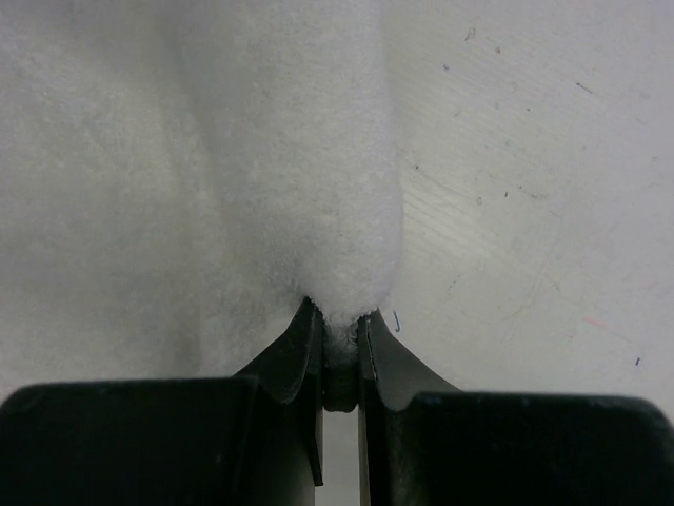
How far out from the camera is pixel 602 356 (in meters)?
0.211

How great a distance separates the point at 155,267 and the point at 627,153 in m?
0.232

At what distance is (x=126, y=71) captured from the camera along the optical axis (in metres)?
0.167

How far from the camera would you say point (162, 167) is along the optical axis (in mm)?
173

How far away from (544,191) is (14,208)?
23.2 centimetres

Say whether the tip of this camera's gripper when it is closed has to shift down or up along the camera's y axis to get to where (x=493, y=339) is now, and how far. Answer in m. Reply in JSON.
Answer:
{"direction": "down", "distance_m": 0.021}

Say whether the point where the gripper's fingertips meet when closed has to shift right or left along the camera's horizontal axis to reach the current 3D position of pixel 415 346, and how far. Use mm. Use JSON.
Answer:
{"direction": "right", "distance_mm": 35}

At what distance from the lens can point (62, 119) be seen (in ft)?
0.533

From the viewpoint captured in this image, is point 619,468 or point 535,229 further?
point 535,229

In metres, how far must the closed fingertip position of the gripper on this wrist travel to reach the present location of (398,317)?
0.055

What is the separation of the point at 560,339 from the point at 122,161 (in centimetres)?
21.9

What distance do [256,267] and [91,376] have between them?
0.275 feet

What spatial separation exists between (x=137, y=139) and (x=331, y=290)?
0.105 metres

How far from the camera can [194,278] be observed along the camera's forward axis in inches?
7.09

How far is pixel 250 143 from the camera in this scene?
17.6cm

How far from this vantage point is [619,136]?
20.6cm

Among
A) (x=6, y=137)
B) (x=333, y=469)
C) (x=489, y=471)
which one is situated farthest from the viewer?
(x=333, y=469)

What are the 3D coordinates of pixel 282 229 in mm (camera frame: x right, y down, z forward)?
(-26, -13, 174)

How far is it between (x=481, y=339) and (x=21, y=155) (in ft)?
0.700

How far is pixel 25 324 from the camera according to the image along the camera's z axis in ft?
0.547

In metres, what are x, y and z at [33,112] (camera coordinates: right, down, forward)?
(-0.122, -0.058, 0.160)

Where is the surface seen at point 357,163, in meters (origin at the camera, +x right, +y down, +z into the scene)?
(0.005, -0.041, 0.179)

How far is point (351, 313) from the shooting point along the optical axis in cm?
12.9

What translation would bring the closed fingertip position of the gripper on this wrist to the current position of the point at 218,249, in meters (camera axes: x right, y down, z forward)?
(-0.054, -0.022, 0.031)

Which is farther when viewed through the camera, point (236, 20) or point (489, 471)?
point (236, 20)

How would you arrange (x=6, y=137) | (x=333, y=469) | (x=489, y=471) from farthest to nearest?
(x=333, y=469)
(x=6, y=137)
(x=489, y=471)
